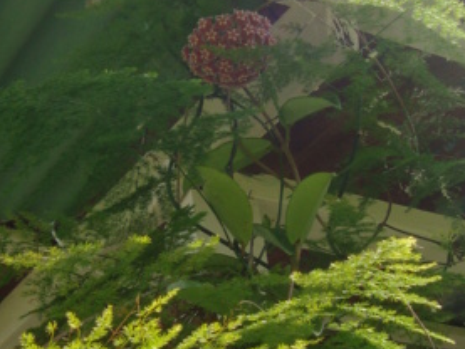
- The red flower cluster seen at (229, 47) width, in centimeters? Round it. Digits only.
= 13
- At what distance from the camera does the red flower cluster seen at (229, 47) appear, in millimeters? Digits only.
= 2163
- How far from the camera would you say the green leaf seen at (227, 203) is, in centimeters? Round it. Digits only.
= 214
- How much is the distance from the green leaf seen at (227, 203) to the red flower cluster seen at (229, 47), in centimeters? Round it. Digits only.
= 23
